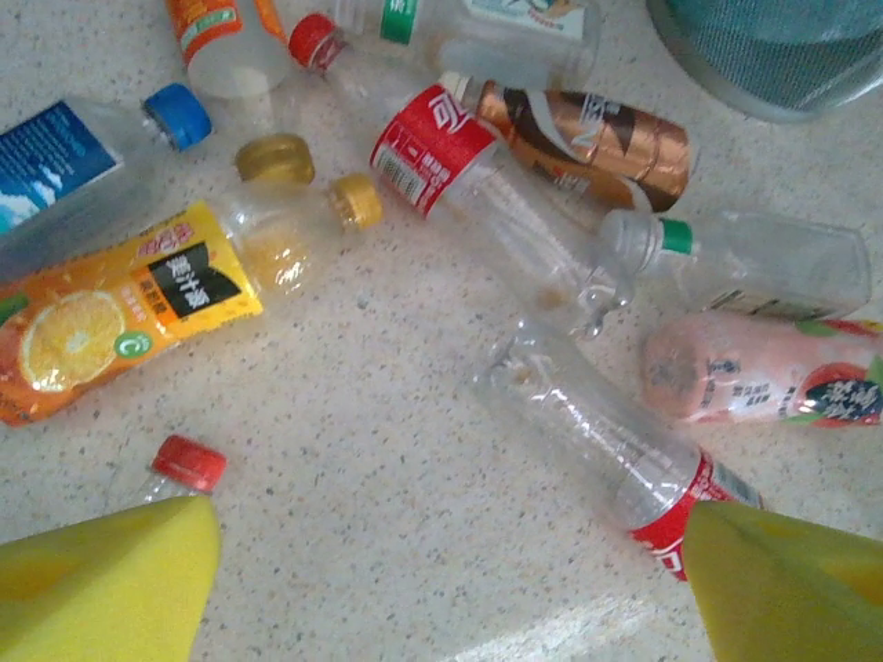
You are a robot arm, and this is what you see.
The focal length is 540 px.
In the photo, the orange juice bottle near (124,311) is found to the left of the gripper.
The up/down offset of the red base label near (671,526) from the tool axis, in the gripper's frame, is 14.2 cm down.
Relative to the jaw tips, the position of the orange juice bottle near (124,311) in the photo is higher.
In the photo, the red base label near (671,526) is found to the right of the gripper.
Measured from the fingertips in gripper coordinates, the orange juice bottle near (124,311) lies 14.4 cm to the left, 2.7 cm down and 14.4 cm forward.
